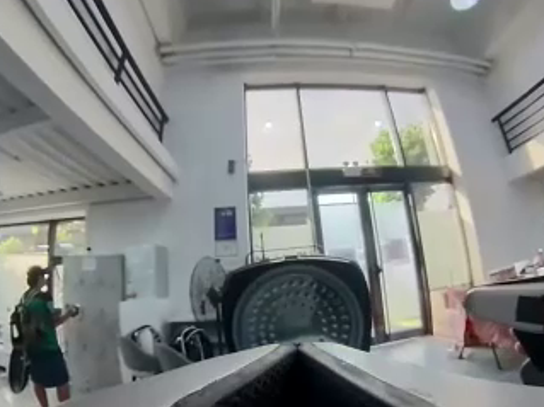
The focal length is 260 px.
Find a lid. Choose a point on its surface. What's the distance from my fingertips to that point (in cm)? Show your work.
Where the fingertips would meet: pixel (310, 337), depth ≈ 11.0 cm
Lid: pixel (292, 303), depth ≈ 43.4 cm
Ahead = object depth − fingertip depth = 43.4 − 11.0 = 32.4 cm
Right of the fingertips ≈ -0.8 cm
Down from the fingertips ≈ 9.4 cm
Distance = √(ahead² + right² + down²) = √(32.4² + (-0.8)² + 9.4²) = 33.7 cm
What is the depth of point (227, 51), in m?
3.62
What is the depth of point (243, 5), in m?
3.79
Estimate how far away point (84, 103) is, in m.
1.49
